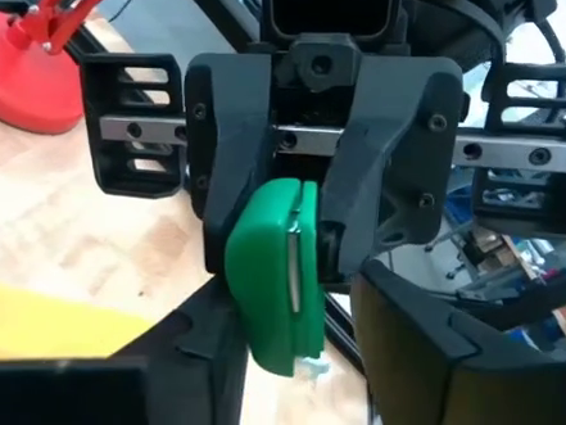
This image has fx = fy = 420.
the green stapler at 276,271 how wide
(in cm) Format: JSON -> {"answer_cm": 1.7}
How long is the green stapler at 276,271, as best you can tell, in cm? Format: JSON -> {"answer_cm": 4.0}
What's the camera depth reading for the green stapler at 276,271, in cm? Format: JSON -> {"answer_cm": 7.2}
